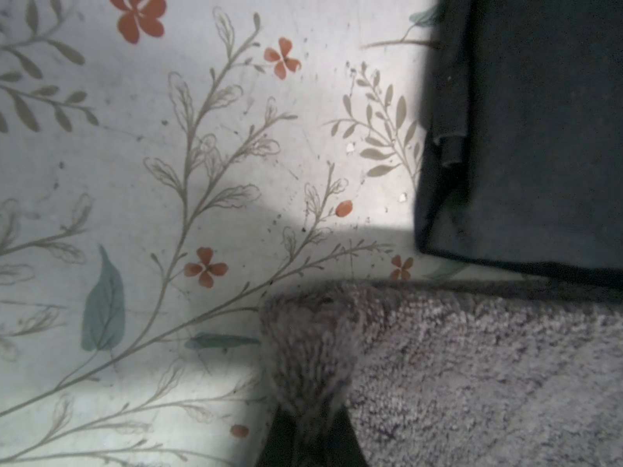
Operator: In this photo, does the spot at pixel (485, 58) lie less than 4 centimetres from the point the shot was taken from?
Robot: No.
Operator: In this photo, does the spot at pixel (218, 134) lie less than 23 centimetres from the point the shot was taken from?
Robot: Yes.
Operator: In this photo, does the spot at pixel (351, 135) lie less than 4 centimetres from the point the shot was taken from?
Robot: No.
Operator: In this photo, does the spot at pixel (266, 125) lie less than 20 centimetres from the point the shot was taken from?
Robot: Yes.
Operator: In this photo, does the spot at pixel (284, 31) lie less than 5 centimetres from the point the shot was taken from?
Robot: No.
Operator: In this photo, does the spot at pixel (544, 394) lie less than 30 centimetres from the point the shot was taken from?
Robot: Yes.
